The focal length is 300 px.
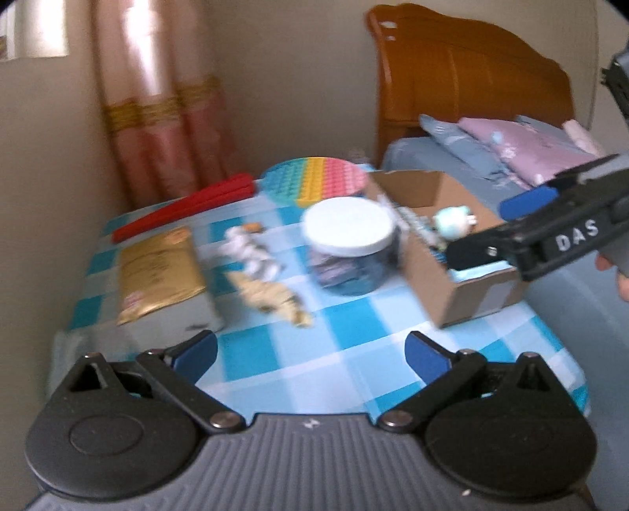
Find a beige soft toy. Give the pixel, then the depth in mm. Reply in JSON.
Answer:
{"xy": [271, 295], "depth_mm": 291}

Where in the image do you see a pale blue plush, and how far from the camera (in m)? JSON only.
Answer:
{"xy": [454, 224], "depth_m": 0.344}

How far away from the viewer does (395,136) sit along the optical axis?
1.085 meters

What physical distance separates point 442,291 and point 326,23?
115.1cm

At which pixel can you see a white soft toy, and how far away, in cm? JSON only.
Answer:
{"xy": [251, 251], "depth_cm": 33.8}

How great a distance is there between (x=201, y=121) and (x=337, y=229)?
50.6 cm

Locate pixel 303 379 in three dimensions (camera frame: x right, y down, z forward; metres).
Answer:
(-0.007, 0.101, 0.240)

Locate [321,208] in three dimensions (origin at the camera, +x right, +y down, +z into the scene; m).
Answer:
(0.010, -0.060, 0.321)

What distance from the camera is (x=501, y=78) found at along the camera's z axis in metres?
1.029

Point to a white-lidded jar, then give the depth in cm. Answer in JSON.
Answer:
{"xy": [350, 239], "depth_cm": 27.7}

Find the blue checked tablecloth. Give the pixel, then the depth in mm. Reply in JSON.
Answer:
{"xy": [353, 346], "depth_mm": 263}

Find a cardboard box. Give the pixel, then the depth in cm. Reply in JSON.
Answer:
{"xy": [468, 293], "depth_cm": 23.6}

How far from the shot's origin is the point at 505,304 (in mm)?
273

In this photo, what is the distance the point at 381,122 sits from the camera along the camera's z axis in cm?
108.9

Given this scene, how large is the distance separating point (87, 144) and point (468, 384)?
0.623 meters

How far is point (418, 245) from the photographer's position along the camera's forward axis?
0.276 m

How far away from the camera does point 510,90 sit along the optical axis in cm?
106.5

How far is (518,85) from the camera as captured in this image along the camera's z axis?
1.060 m

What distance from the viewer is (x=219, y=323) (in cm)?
27.5

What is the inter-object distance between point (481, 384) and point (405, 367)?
17.4 centimetres

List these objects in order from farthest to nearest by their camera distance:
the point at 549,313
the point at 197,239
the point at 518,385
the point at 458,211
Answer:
the point at 549,313, the point at 197,239, the point at 458,211, the point at 518,385

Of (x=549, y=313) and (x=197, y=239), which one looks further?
(x=549, y=313)

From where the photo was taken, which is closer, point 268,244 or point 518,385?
point 518,385
